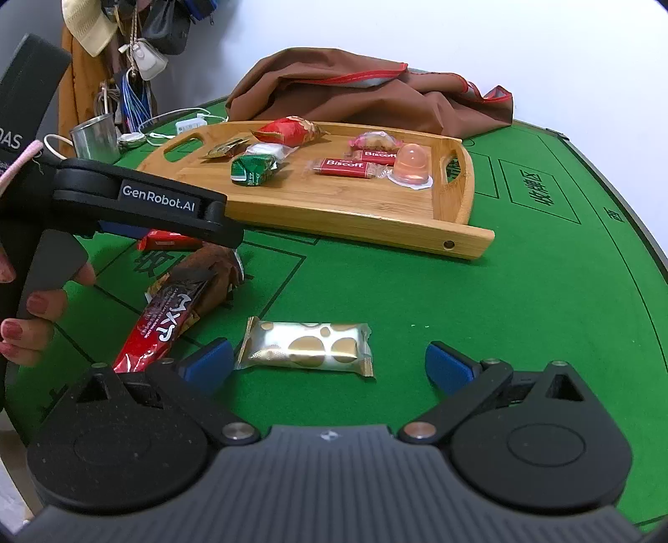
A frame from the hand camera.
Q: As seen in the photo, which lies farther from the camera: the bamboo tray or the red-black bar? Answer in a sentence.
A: The bamboo tray is deeper.
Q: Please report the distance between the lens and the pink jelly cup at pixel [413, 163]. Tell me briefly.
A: Roughly 28.4 cm.
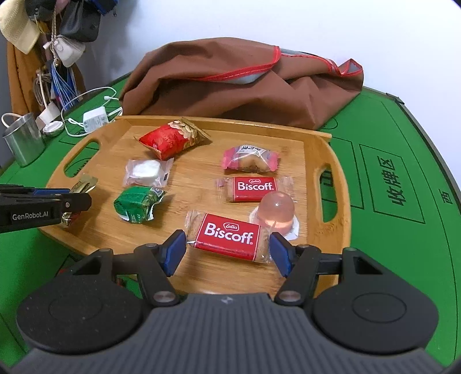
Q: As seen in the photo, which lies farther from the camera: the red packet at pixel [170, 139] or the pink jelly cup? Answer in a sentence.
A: The red packet is deeper.
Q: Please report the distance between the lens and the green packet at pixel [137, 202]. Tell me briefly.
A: Roughly 19.0 cm.
